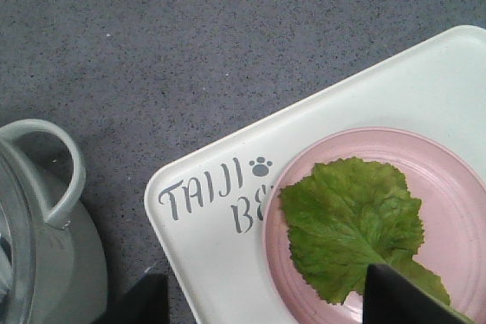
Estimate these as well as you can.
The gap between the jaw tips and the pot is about 18 cm.
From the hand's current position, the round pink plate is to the right.
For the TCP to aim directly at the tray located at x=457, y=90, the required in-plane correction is 19 cm right and 1 cm up.
